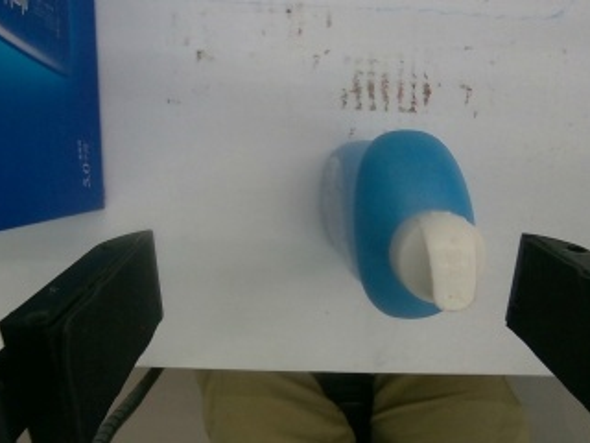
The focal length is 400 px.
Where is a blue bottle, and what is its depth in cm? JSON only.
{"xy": [406, 237], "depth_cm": 14.4}
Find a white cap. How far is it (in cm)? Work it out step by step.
Location: (437, 250)
Opposite edges: (391, 246), (480, 270)
Span in the image = √((480 − 391)² + (270 − 246)²) = 92 px
True span ≈ 3.1 cm
Distance from the camera = focal length × true span / span in the image = 400 × 3.1 / 92 = 13.5 cm
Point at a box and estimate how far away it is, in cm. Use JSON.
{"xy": [0, 131], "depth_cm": 19.8}
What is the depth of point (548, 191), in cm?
33.5
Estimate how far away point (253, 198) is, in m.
0.326
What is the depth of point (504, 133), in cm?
32.7
